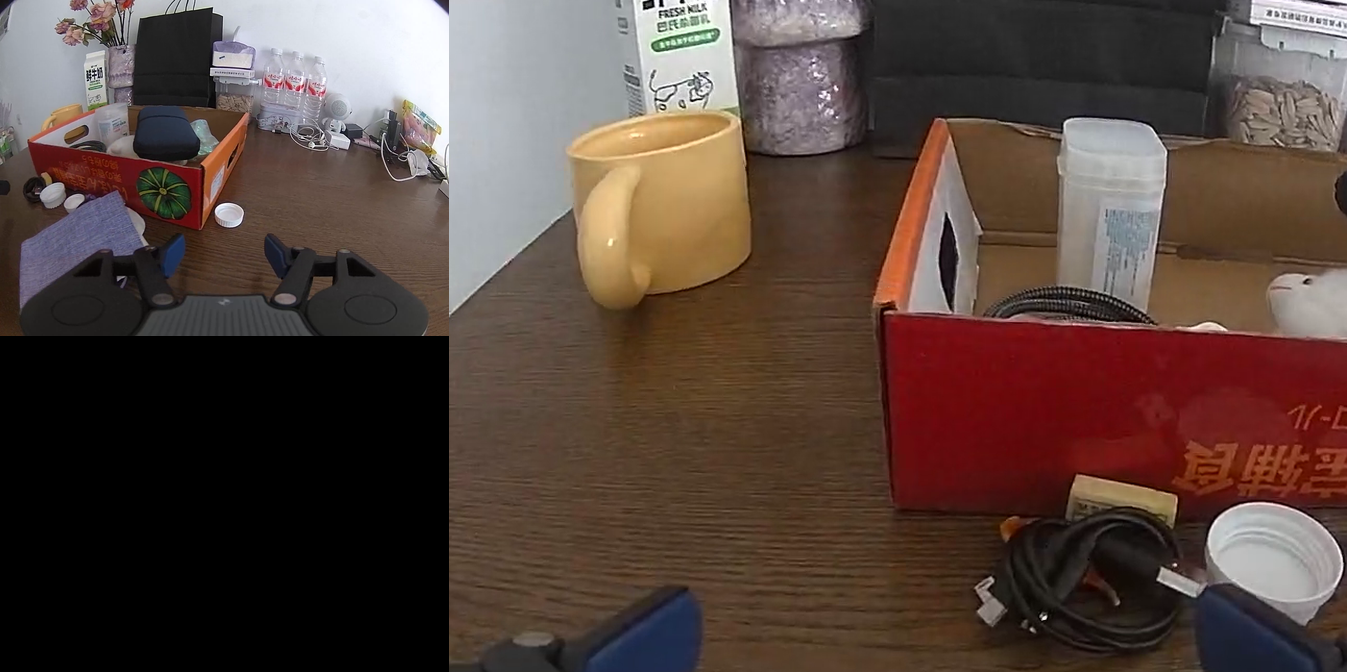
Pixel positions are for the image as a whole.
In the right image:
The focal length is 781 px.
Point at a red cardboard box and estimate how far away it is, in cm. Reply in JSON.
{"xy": [1269, 434], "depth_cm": 21.7}
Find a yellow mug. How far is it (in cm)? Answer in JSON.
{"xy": [660, 211], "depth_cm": 35.6}
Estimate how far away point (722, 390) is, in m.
0.31
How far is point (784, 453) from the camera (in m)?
0.27
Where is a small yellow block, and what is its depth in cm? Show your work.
Location: (1121, 502)
Edge pixels: (1067, 496), (1176, 505)
Size in the image = √((1176 - 1067)² + (505 - 496)²) = 109 px
Physical size ≈ 3.2 cm
Distance from the camera = focal length · physical size / size in the image = 781 · 3.2 / 109 = 22.9 cm
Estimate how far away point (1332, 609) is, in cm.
20.7
